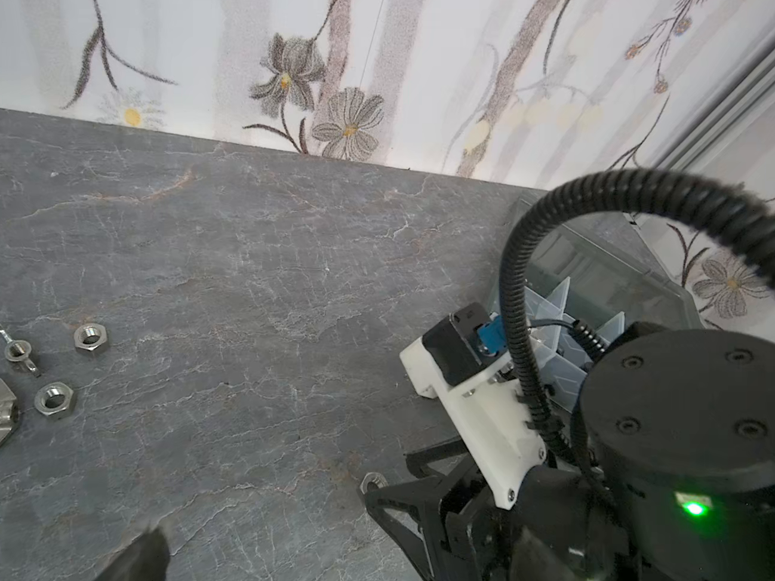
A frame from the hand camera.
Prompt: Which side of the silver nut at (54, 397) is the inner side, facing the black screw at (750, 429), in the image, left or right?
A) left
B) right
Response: B

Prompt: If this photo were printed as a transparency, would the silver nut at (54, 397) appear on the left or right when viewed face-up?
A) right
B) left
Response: B

